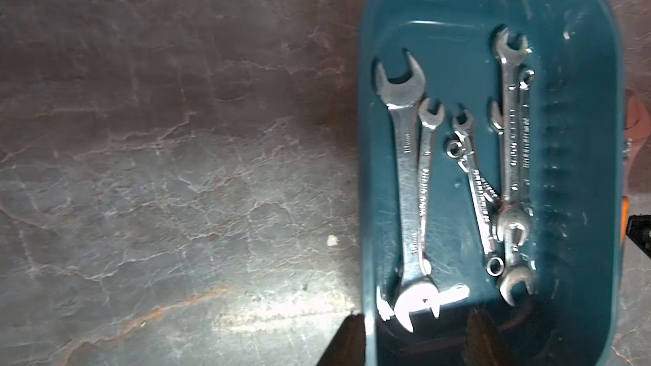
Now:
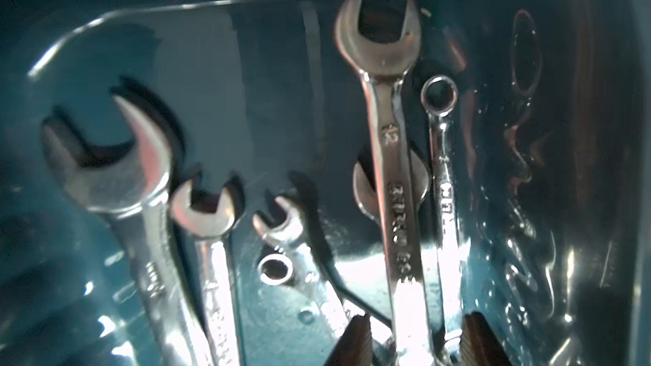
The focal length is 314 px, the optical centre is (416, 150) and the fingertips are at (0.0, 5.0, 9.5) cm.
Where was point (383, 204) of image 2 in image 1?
[506, 120]
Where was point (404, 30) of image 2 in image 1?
[523, 46]
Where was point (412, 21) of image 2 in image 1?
[525, 43]
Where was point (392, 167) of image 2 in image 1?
[511, 102]
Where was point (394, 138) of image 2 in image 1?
[513, 89]
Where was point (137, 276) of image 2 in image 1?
[397, 141]
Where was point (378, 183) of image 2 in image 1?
[504, 109]
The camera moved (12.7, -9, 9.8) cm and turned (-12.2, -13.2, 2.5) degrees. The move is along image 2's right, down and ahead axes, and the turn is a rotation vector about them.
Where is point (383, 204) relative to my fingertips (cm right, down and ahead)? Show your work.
Same point in image 1: (506, 120)
Lens distortion: small
With the camera's turn undone = (506, 120) rotated by (12.2, 13.2, -2.5) degrees = (595, 36)
Disparity in x = 595 − 383 = 212 px
Pixels from centre = 595 − 416 = 179 px
Depth = (focal length × move right − pixels from centre × move ahead) ÷ disparity = (314 × 12.7 − 179 × 9.8) ÷ 212 = (3987.8 − 1754.2) ÷ 212 = 2233.6 ÷ 212 = 10.5 cm
Right of the camera = (x − centre x) × depth ÷ focal length = (383 − 416) × 10.5 ÷ 314 = -1.1 cm
Down from the camera = (y − centre y) × depth ÷ focal length = (204 − 150) × 10.5 ÷ 314 = 1.8 cm
From the fingertips = (right, down, depth) − fingertips = (-1.1, 1.8, 10.5) − (0.0, 5.0, 9.5) = (-1.1, -3.2, 1.0) cm
Would the fingertips close on that exact spot? no
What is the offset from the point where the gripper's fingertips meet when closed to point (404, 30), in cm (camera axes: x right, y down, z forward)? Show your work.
Same point in image 1: (523, 46)
Lens distortion: small
With the camera's turn undone = (523, 46) rotated by (12.2, 13.2, -2.5) degrees = (623, -62)
Disparity in x = 623 − 404 = 219 px
Pixels from centre = 623 − 416 = 207 px
Depth = (focal length × move right − pixels from centre × move ahead) ÷ disparity = (314 × 12.7 − 207 × 9.8) ÷ 219 = (3987.8 − 2028.6) ÷ 219 = 1959.2 ÷ 219 = 8.9 cm
Right of the camera ≈ -0.3 cm
Down from the camera ≈ -3.2 cm
From the fingertips = (right, down, depth) − fingertips = (-0.3, -3.2, 8.9) − (0.0, 5.0, 9.5) = (-0.3, -8.2, -0.6) cm
Would the fingertips close on that exact spot? no
